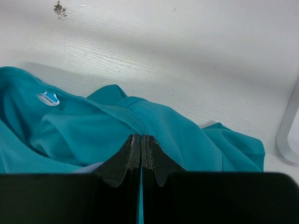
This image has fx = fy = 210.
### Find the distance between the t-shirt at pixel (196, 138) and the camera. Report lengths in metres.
0.226 m.

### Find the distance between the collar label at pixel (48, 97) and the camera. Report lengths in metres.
0.229 m.

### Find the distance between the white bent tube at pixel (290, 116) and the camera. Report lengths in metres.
0.243 m.

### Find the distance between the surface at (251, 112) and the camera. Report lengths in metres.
0.255 m.

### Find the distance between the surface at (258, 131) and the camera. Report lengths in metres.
0.255 m.

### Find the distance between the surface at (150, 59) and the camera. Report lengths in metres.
0.253 m.

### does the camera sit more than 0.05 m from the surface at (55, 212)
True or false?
False.

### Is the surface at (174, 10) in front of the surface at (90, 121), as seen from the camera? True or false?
False.

